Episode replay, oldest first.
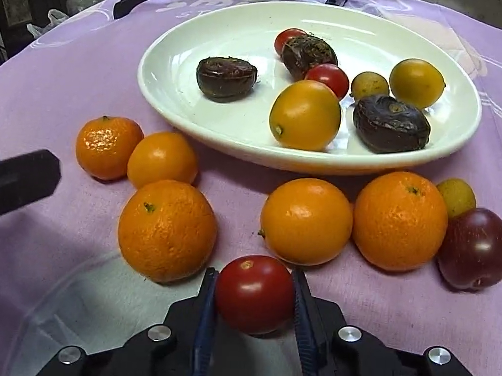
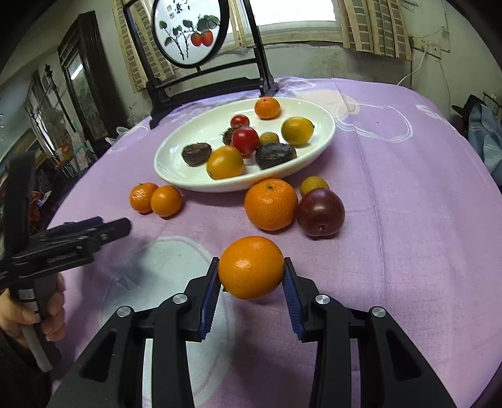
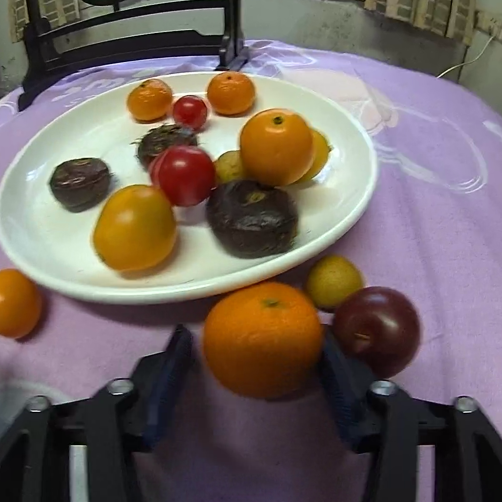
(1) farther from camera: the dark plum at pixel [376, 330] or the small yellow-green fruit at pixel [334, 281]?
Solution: the small yellow-green fruit
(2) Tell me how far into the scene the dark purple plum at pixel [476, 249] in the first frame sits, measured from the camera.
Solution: 104 mm
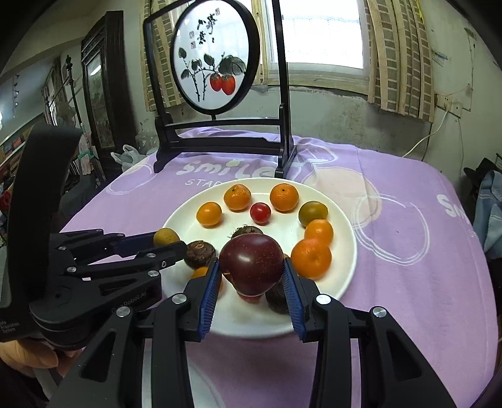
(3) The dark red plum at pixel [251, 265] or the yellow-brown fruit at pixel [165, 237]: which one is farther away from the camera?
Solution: the yellow-brown fruit
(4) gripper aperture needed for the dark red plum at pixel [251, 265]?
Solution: 35 mm
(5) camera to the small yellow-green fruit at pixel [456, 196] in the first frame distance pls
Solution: 130 mm
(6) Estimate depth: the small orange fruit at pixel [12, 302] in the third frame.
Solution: 102 mm
